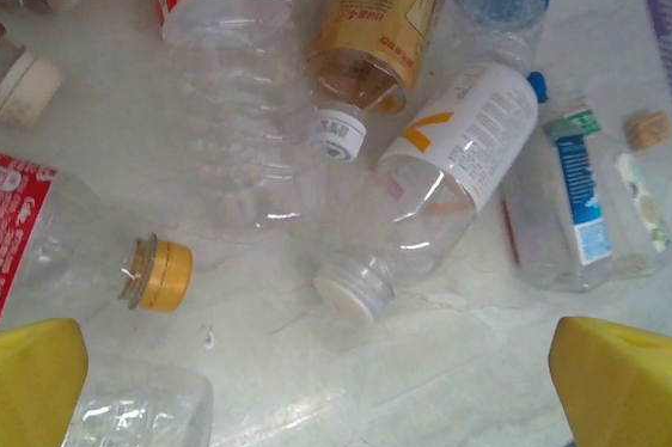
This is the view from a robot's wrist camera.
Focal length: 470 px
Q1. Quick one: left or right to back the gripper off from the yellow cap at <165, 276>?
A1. right

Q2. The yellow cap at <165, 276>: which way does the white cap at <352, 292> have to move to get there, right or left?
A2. left

